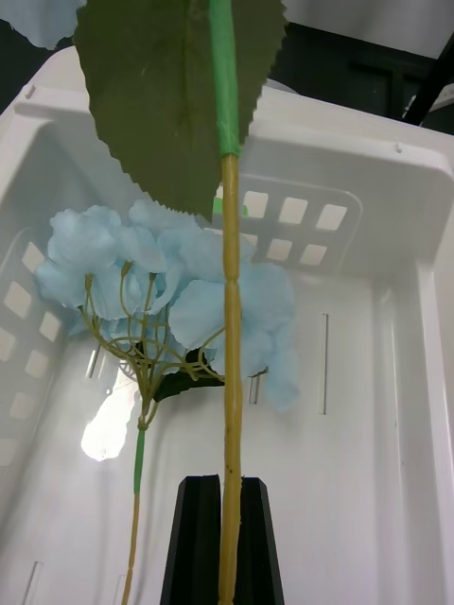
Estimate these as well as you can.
**How far off is pixel 369,505 from whoever took this picture?**
approximately 9.0 in

**Distance of pixel 382,67 from camera < 30 in? Return a boolean.**
false

**Give the range difference of pixel 290,419 relative to pixel 43,168.**
approximately 1.4 in

**From where this photo was taken, how far away is pixel 129,455?**
approximately 9.1 in

**Estimate the real-world distance between pixel 290,419 and pixel 369,505.**
approximately 2.7 in

**Determine whether pixel 322,261 is located at a distance greater than 20 in from the camera. Return a boolean.**
false

**Next, the distance between pixel 322,261 and pixel 43,168.**
approximately 7.8 in

**Estimate depth: pixel 100,571.**
approximately 8.1 in

